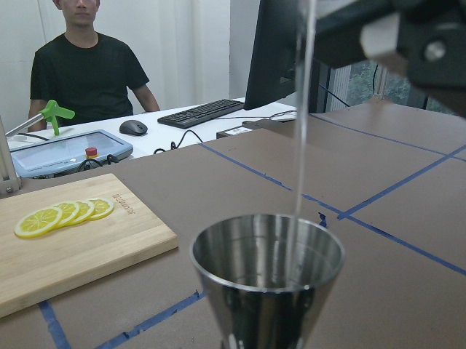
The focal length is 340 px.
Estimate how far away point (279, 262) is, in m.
0.15
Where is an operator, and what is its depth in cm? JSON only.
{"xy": [84, 69], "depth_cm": 159.9}
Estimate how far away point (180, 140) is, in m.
1.02
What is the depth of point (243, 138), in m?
0.84
